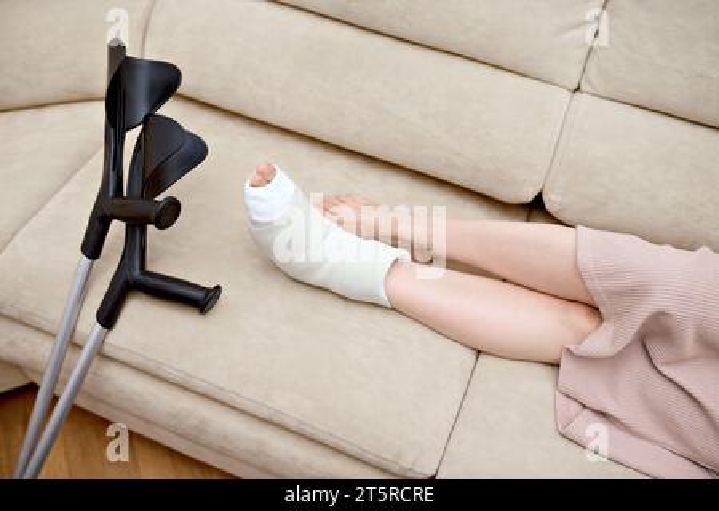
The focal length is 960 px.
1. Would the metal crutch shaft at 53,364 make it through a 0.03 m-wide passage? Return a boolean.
true
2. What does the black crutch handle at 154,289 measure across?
0.03 m
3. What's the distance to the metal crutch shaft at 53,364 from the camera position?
1.27 m
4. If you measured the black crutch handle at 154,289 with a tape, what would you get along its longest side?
0.15 m
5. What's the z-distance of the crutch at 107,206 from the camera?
1.25 m
